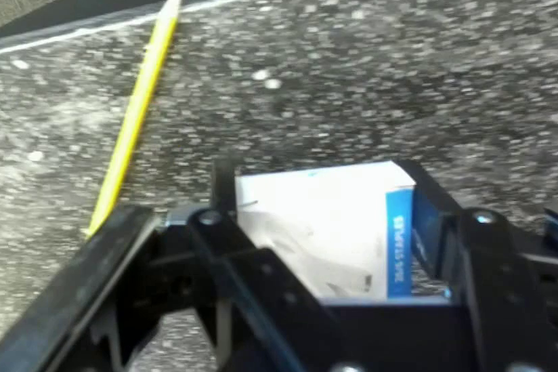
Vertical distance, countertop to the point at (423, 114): 0.0 centimetres
